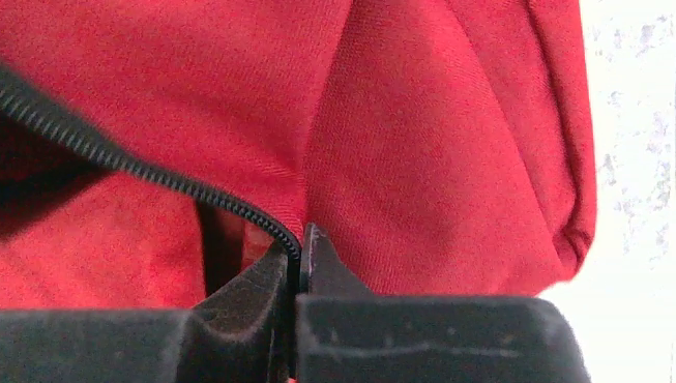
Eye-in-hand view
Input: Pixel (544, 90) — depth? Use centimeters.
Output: Pixel (544, 90) sits about 23.1 centimeters away.
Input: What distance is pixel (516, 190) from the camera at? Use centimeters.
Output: Somewhere near 21.6 centimeters.
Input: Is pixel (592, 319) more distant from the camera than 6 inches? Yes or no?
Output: Yes.
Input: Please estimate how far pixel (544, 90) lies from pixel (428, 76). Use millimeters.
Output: Roughly 82 millimeters.
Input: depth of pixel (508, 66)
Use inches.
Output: Close to 8.7 inches.
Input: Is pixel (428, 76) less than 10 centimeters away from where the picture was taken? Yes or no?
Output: No.
